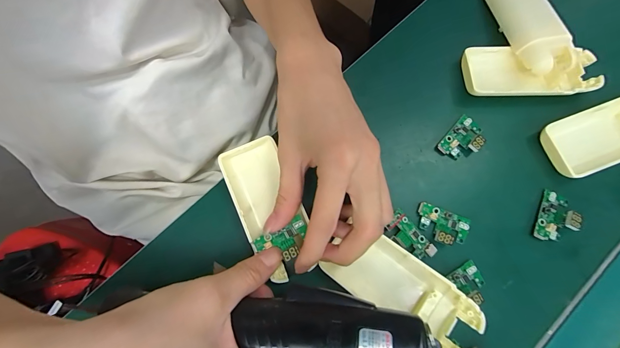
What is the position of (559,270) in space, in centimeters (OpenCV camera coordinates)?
(18.7, 7.3, 21.9)

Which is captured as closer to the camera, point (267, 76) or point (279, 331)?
point (279, 331)

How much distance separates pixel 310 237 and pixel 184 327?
0.266ft

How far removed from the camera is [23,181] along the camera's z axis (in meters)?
0.892

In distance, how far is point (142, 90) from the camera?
0.951ft

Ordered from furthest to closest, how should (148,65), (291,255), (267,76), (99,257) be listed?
(99,257)
(267,76)
(148,65)
(291,255)

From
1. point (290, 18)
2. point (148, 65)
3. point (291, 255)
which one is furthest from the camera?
point (148, 65)

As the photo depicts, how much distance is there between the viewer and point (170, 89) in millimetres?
303

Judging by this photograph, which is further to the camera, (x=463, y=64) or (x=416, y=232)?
(x=463, y=64)

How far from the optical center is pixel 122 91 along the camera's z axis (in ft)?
0.924

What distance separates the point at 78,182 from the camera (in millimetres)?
308

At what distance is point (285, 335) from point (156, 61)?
278 millimetres

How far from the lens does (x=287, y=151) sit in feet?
0.654

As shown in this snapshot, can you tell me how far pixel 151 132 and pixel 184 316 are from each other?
0.723ft

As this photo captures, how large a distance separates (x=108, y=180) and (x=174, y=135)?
93mm

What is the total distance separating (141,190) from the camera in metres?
0.331

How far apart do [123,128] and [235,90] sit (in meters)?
0.126

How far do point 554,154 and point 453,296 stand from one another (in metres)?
0.143

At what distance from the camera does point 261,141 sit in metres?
0.227

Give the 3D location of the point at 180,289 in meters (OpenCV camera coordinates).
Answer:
(-0.067, 0.060, 0.151)

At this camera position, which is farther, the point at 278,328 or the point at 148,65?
the point at 148,65

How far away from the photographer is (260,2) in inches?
11.14

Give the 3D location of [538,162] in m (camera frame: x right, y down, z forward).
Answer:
(0.187, -0.009, 0.239)
